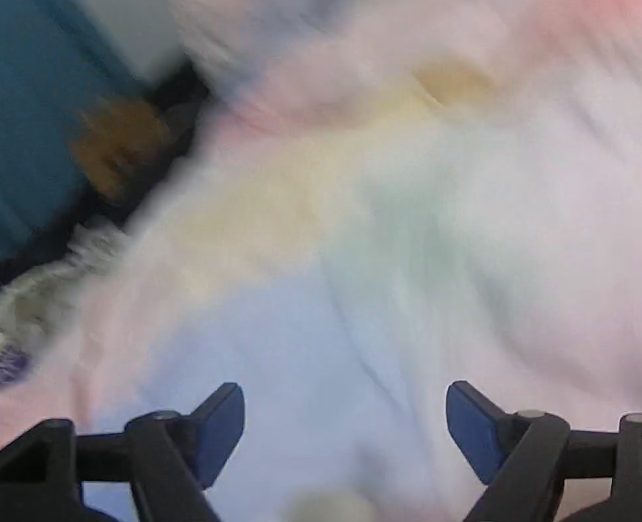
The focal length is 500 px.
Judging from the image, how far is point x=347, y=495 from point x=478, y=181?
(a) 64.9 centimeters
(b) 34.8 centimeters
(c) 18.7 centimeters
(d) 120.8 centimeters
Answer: c
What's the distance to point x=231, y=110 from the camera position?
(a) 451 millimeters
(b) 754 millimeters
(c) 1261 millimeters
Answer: b
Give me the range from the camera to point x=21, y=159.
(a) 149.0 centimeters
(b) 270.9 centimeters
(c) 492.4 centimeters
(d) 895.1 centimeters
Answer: a
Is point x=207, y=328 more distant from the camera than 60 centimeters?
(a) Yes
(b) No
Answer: b
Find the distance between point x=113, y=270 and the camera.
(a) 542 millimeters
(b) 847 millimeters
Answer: a
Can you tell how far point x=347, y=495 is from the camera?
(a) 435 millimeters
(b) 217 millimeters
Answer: b
